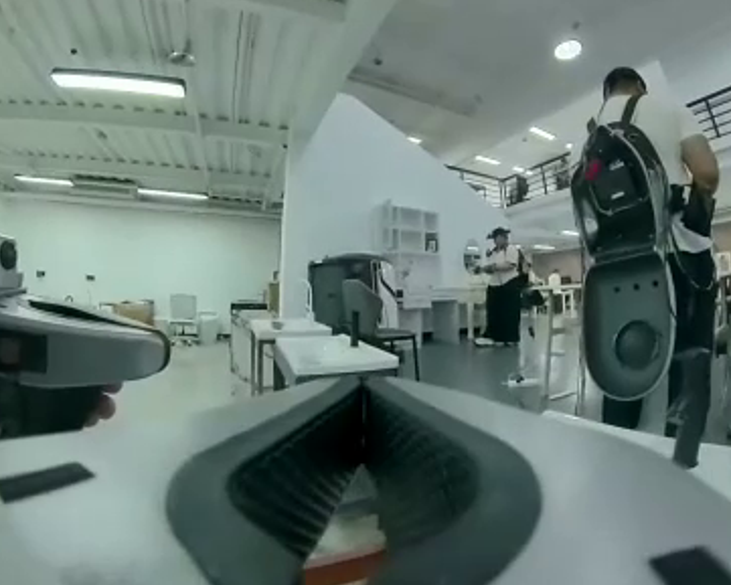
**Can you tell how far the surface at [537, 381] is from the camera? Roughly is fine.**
About 216 cm

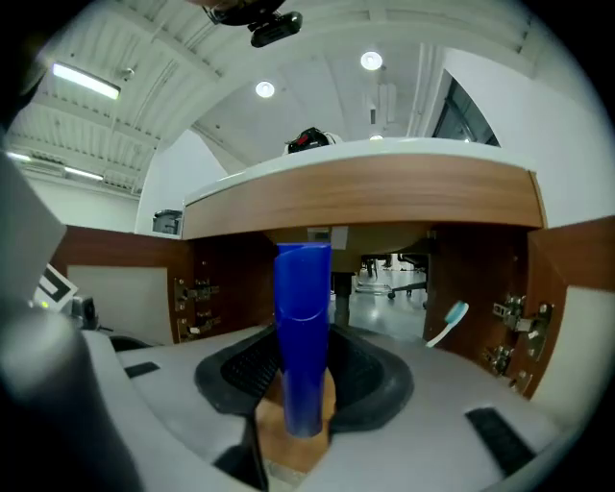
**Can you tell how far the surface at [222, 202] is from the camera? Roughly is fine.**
About 19 cm

